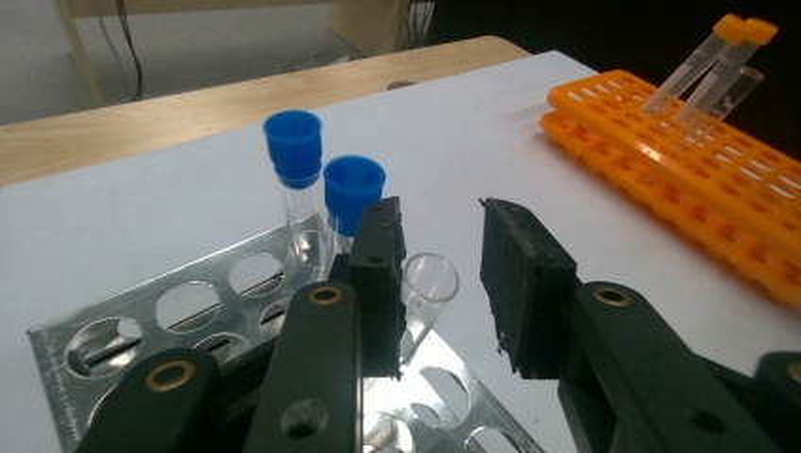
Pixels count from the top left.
Would a finger opening of 0.03 meters be too small for the blue cap at pixel column 293, row 127?
(A) Yes
(B) No
Answer: B
Which direction, right or left, gets the blue cap at pixel column 293, row 127 over to the orange rack at pixel column 716, row 184?
(A) right
(B) left
Answer: A
left or right: which way does the orange cap at pixel column 730, row 27 go to reach the blue cap at pixel column 293, row 127?
(A) right
(B) left
Answer: B
